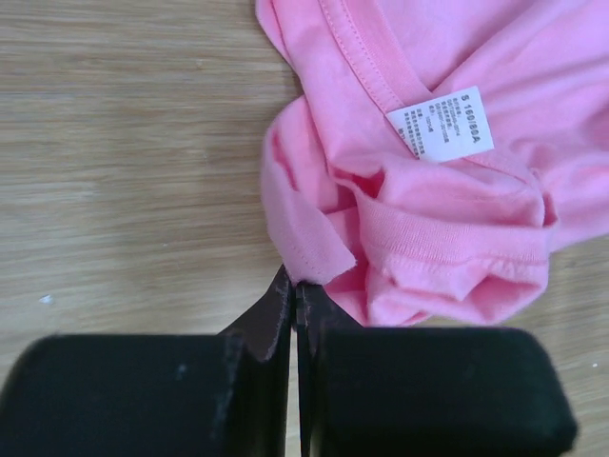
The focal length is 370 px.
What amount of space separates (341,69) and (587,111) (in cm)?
15.9

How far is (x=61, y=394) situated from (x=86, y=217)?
15.8cm

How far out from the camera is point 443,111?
187 millimetres

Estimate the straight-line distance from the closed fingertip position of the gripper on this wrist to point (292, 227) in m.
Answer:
0.02

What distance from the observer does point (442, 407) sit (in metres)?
0.03

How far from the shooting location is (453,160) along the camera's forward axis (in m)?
0.19

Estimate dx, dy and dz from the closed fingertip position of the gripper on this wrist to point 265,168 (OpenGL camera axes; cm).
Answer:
(-1.5, 4.7, -2.5)

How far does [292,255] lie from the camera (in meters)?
0.15

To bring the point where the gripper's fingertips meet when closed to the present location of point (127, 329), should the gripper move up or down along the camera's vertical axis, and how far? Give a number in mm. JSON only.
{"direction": "down", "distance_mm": 30}

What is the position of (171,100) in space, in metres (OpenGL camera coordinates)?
(-0.060, 0.058, -0.167)

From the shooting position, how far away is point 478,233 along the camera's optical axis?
0.549 ft

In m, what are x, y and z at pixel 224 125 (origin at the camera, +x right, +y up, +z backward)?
(-0.038, 0.049, -0.175)

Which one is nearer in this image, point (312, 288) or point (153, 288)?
point (312, 288)

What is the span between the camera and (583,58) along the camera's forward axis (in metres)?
0.22

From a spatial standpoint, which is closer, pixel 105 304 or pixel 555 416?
pixel 555 416

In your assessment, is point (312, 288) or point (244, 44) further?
point (244, 44)

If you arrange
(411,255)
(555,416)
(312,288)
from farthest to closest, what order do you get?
(411,255)
(312,288)
(555,416)

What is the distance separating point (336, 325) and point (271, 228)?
8.2 cm

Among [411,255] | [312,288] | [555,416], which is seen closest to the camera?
[555,416]

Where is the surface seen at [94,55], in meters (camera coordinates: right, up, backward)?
(-0.089, 0.074, -0.156)

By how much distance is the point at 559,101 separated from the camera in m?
0.22

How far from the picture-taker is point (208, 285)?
0.615ft

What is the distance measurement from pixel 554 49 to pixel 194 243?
0.23 m

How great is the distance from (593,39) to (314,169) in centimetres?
18.6

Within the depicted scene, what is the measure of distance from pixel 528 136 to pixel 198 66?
185mm

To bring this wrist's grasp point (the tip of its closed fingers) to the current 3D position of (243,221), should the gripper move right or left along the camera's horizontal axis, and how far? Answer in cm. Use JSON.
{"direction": "left", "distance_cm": 2.8}

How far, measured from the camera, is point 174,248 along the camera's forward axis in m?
0.18
